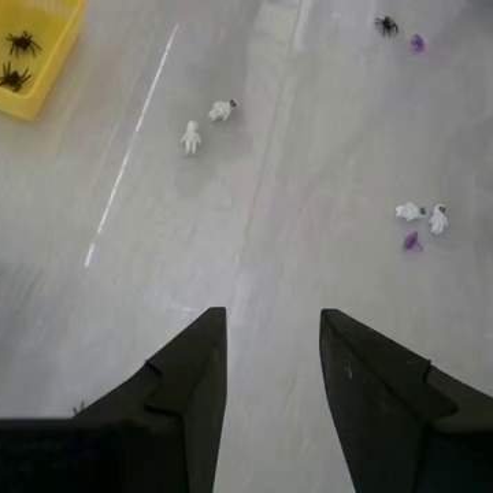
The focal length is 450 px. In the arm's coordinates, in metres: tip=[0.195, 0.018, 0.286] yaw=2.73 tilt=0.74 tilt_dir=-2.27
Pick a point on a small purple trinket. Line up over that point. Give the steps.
Small purple trinket: pixel (412, 245)
Spot straight below the gripper: (163, 390)
Error right in the image ≈ 0.264 m
Error up in the image ≈ 0.155 m
Image right, in the arm's axes = (cos(yaw), sin(yaw)) = (cos(2.73), sin(2.73)) = (-0.916, 0.400)
Image up, in the arm's axes = (-sin(yaw), cos(yaw)) = (-0.400, -0.916)
Move = error right × image right + error up × image up = 0.264 × (-0.916, 0.400) + 0.155 × (-0.400, -0.916) = (-0.304, -0.036) m
New position = tip + move = (0.195, 0.018) + (-0.304, -0.036) = (-0.109, -0.018) m
Length of the move = √((-0.304)² + (-0.036)²) = 0.306 m
Already lined up (within 0.02 m)? 0.306 ≥ 0.02, so no
